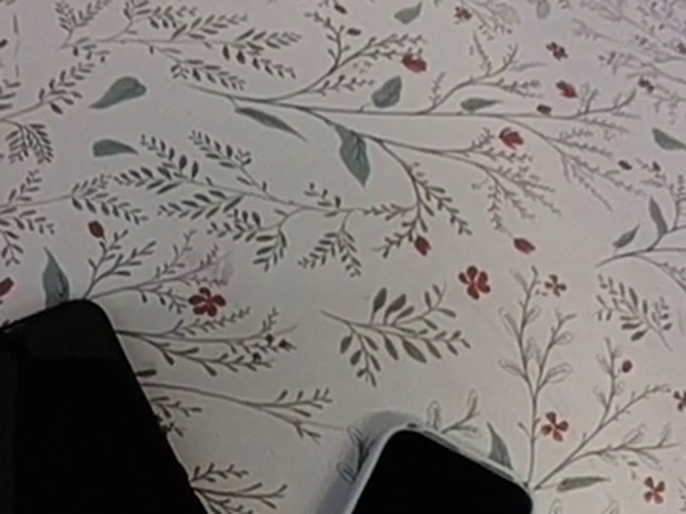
Relative to the camera, the spot at pixel (50, 103) sits at a depth of 31.7 centimeters.
Comparing how far the spot at pixel (254, 54) and the spot at pixel (683, 511) are from the camera, the farther is the spot at pixel (254, 54).
The picture puts the spot at pixel (374, 0) at a depth of 41.0 centimeters.
